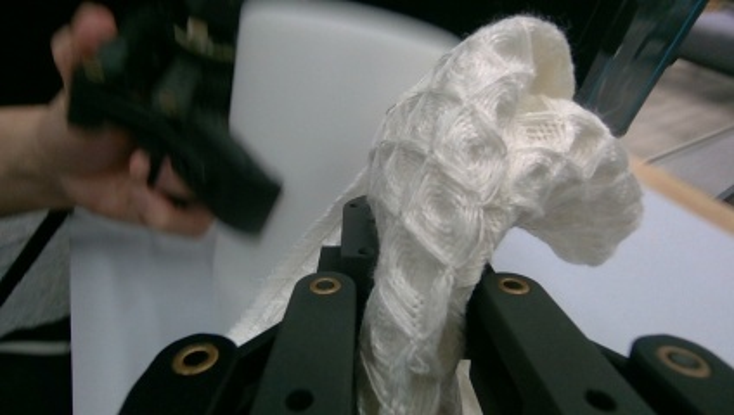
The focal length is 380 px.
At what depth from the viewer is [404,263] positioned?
72 mm

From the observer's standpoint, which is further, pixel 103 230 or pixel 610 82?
pixel 610 82

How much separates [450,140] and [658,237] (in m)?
0.362

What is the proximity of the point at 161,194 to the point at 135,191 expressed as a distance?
0.016 metres

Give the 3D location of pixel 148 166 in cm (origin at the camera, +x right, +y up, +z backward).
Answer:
(-10.1, 1.9, -17.4)

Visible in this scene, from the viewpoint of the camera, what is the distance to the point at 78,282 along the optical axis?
24.6 cm

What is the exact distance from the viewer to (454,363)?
0.246ft

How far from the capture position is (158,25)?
0.493 ft

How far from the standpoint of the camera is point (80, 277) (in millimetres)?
249

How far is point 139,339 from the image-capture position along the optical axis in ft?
0.726

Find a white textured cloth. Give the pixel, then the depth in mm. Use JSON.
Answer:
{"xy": [468, 215], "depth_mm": 68}

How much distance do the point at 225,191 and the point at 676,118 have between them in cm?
283.1

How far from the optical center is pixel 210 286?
254 mm

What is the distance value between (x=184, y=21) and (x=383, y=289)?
0.481ft

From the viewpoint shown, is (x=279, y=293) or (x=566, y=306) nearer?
(x=279, y=293)

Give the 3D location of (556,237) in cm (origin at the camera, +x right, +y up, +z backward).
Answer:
(4.7, -0.8, -9.2)

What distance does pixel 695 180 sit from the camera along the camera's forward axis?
165.5 centimetres

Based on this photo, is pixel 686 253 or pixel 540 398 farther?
pixel 686 253
